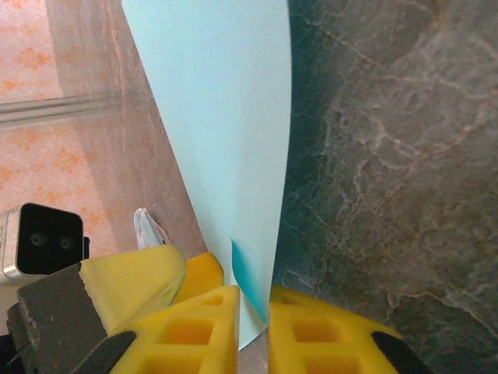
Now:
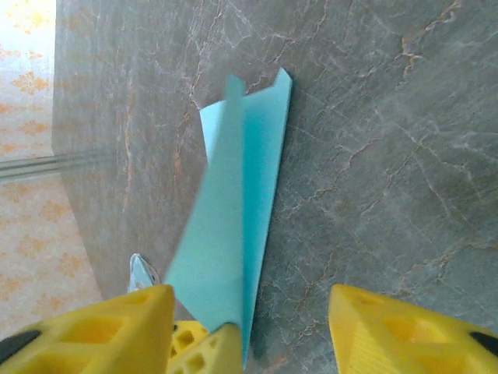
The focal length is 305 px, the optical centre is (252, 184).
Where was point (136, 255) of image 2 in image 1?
[142, 210]
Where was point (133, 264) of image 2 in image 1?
[140, 222]
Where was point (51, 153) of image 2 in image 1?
[61, 94]
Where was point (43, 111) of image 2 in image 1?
[40, 35]
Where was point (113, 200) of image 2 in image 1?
[113, 136]
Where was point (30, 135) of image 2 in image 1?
[32, 68]
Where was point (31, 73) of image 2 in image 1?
out of view
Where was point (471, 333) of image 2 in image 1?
on the gripper
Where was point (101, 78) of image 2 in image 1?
out of view
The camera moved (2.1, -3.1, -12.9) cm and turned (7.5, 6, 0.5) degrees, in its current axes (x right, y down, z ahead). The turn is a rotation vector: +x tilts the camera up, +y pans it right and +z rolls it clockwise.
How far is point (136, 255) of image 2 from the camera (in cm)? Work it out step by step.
In image 1: (142, 210)
Lens distortion: small
With the camera's turn undone = (142, 210) rotated by (-7.5, -6, -0.5) degrees = (102, 254)
Shift in x = 102 - 136 = -34 px
Pixels from centre = 102 - 252 = -150 px
Depth = (focal length × move right - pixels from centre × move ahead) / shift = (305 × 2.1 - (-150) × (-12.9)) / (-34) = (640.5 - 1935) / (-34) = -1294.5 / (-34) = 38.1 cm
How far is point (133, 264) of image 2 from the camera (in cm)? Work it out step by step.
In image 1: (140, 222)
Lens distortion: small
With the camera's turn undone = (140, 222) rotated by (-7.5, -6, -0.5) degrees = (99, 267)
Shift in x = 99 - 133 = -34 px
Pixels from centre = 99 - 252 = -153 px
Depth = (focal length × move right - pixels from centre × move ahead) / shift = (305 × 2.1 - (-153) × (-12.9)) / (-34) = (640.5 - 1973.7) / (-34) = -1333.2 / (-34) = 39.2 cm
